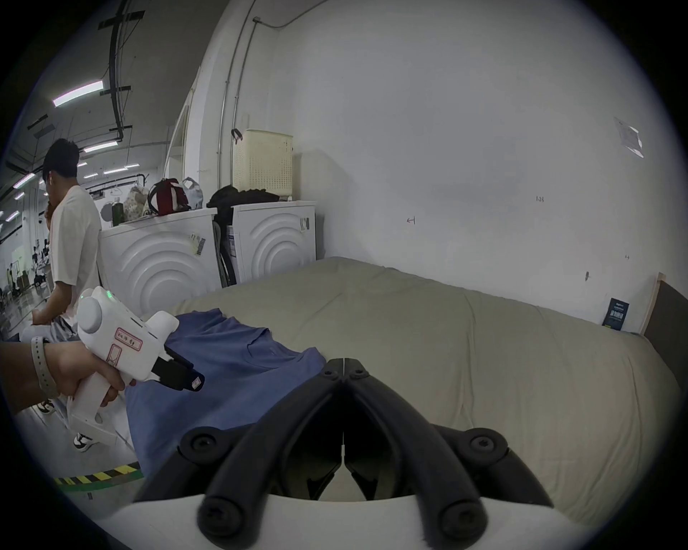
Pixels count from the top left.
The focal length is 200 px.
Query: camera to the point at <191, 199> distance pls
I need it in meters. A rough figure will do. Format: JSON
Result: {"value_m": 0.93}
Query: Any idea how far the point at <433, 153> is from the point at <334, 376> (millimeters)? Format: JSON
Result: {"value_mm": 1094}
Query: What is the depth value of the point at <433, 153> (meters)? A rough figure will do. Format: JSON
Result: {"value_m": 0.84}
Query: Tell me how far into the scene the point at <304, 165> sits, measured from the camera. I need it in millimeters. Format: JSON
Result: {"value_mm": 1384}
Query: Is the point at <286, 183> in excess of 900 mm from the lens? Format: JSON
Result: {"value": true}
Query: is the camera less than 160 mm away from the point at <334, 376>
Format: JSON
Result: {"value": true}
